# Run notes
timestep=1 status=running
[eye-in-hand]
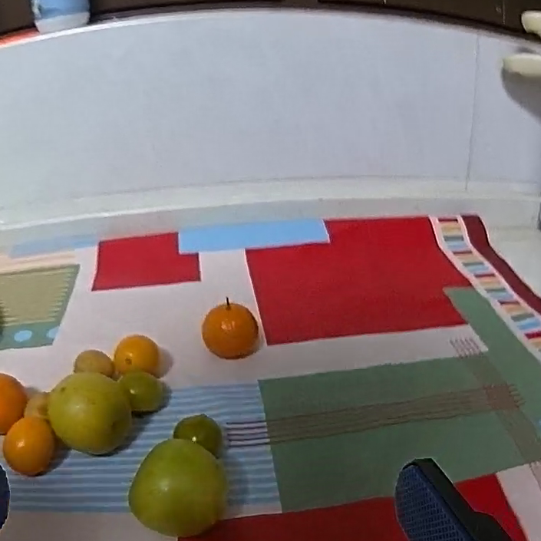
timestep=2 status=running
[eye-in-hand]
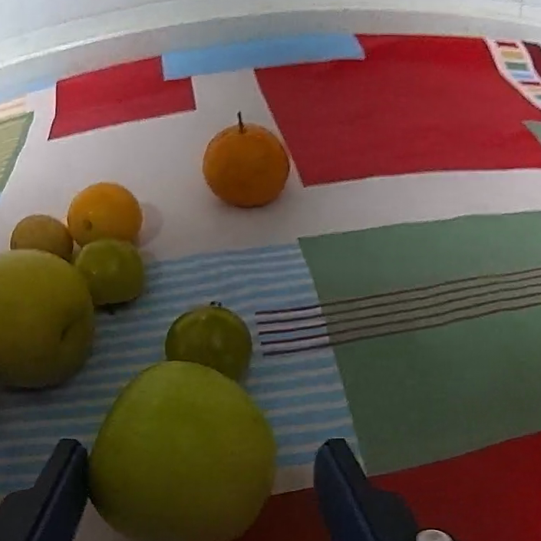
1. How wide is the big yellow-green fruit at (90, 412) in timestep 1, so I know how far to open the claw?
4.9 cm
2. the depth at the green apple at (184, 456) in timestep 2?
10.1 cm
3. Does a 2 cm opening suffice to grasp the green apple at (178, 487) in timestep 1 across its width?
nope
